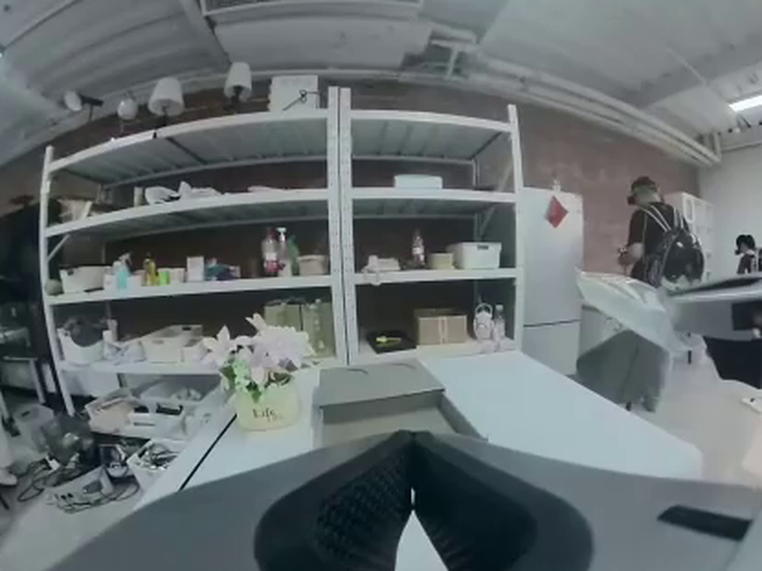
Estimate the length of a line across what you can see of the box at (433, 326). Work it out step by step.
Real span: about 28.5 cm
Endpoints: (415, 326), (465, 326)
Span in the image = 465 - 415 = 50 px
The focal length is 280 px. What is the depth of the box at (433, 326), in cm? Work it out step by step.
Depth = focal length * real span / span in the image = 280 * 28.5 / 50 = 159.6 cm
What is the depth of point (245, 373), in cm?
39.2
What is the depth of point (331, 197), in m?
1.265
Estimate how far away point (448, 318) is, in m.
1.533
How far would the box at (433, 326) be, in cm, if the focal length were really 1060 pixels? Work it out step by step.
Depth = focal length * real span / span in the image = 1060 * 28.5 / 50 = 604.2 cm
